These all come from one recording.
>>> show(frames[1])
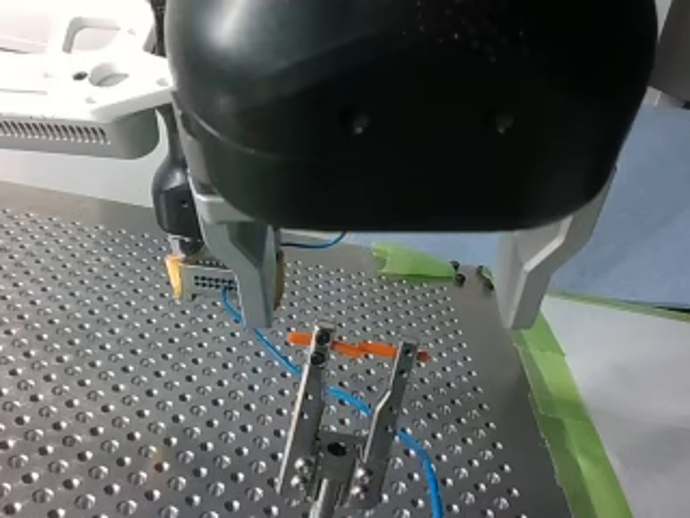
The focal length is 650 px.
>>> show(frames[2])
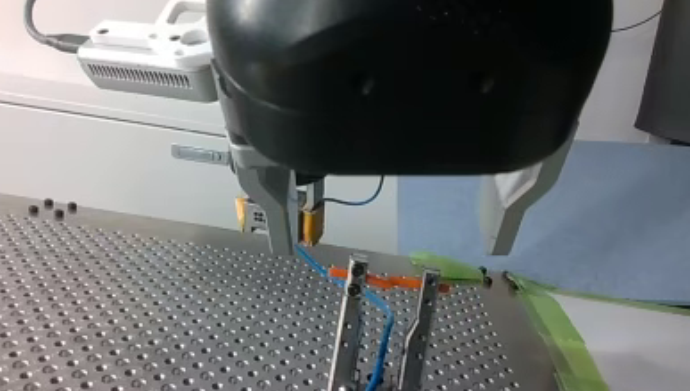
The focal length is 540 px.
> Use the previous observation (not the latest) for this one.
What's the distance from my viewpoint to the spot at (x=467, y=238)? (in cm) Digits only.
77.3
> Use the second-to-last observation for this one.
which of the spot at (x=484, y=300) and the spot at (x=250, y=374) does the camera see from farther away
spot at (x=484, y=300)
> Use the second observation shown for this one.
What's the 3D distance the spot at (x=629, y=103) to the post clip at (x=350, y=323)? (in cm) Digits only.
127.0
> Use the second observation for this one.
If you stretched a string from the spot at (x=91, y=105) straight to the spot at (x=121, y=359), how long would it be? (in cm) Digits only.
85.5
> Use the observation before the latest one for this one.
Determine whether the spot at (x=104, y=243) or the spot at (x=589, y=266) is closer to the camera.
spot at (x=104, y=243)
